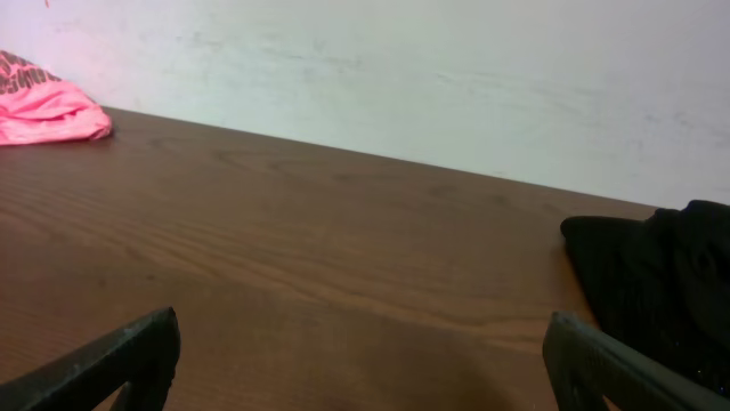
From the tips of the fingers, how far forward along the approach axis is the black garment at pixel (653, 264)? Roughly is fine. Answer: 196 mm.
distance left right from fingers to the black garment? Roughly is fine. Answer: Right by 250 mm.
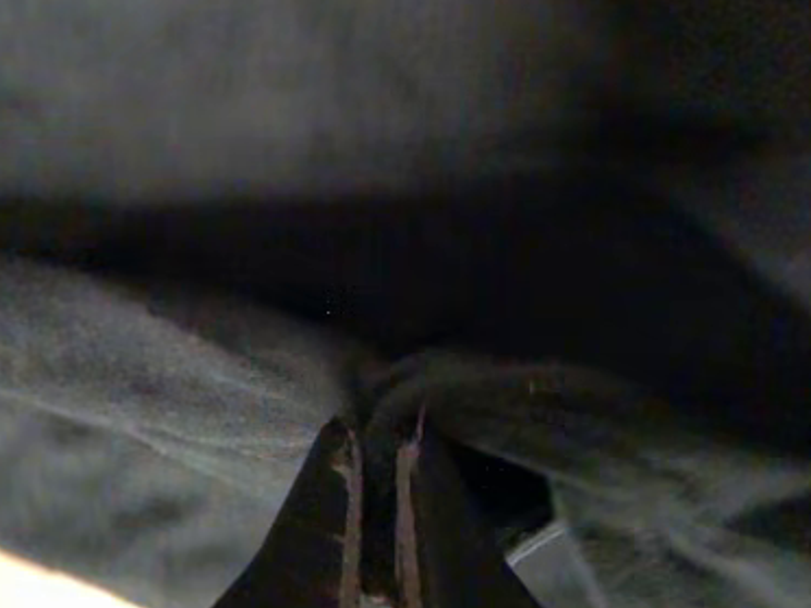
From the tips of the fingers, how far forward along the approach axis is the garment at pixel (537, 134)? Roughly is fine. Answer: 44 mm.
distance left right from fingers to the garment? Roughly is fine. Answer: Right by 26 mm.
